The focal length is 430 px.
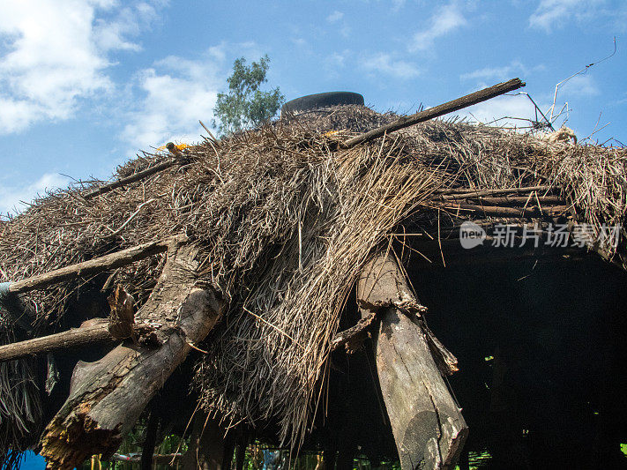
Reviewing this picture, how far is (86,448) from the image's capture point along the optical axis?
166cm

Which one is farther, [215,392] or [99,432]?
[215,392]

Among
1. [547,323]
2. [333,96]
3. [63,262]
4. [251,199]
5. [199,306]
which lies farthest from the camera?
[333,96]

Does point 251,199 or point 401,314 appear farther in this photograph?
point 251,199

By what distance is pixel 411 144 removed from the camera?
348 cm

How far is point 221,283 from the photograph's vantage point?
260cm

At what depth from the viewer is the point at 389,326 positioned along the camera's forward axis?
199 centimetres

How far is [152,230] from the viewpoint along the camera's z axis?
311 cm

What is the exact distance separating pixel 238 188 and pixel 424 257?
1.33 meters

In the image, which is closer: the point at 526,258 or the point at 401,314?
the point at 401,314

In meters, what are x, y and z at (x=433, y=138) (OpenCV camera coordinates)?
(1.13, -0.91, 4.06)

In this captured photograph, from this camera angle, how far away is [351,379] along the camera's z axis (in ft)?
13.6

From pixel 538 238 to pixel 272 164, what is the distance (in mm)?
1887

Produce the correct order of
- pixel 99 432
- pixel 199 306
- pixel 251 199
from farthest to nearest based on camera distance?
pixel 251 199 → pixel 199 306 → pixel 99 432

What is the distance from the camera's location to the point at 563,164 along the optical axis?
3.16 m

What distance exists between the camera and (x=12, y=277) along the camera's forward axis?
133 inches

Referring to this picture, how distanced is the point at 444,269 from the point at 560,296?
1359 mm

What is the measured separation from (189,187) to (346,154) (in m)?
1.20

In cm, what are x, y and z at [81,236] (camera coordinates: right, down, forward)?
(-192, 1, 349)

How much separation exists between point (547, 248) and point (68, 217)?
3.93 m

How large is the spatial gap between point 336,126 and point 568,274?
291 centimetres

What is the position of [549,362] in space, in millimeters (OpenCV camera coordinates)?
(2437, 1320, 4480)

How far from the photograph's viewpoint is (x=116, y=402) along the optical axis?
1719 millimetres
